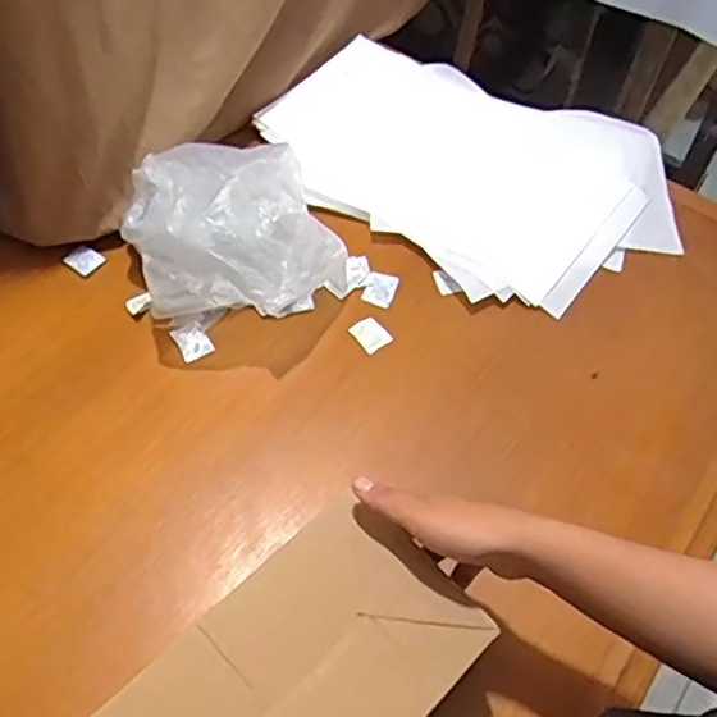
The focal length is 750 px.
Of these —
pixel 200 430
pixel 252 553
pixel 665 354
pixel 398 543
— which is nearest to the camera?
pixel 398 543

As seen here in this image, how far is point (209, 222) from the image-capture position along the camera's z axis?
0.646 m

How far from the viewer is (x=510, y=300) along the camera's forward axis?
75.2 centimetres

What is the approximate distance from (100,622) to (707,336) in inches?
24.36

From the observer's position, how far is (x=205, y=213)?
0.648 m

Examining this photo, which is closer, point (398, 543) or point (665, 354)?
point (398, 543)

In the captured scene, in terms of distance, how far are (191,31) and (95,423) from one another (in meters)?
0.390

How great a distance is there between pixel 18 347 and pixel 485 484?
1.453ft

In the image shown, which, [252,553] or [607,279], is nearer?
[252,553]

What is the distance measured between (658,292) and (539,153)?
26.3cm

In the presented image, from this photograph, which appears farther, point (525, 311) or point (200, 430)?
point (525, 311)

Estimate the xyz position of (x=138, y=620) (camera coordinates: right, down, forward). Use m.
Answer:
(-0.168, 0.200, 0.576)

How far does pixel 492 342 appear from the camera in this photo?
0.727m

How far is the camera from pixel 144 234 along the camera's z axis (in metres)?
0.668

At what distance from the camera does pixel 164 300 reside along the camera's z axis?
657 mm

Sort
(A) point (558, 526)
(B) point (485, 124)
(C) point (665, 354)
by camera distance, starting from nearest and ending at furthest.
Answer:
(A) point (558, 526)
(C) point (665, 354)
(B) point (485, 124)

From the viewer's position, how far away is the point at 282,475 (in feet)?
2.132

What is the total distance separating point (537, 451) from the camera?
662 mm

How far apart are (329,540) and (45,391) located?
32.3 cm

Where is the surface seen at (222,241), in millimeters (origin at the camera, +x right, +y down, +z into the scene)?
(-117, -100, 645)

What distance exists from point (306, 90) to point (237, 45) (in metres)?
0.258

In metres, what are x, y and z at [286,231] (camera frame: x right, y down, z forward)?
(-0.064, -0.113, 0.669)

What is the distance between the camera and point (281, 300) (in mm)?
659
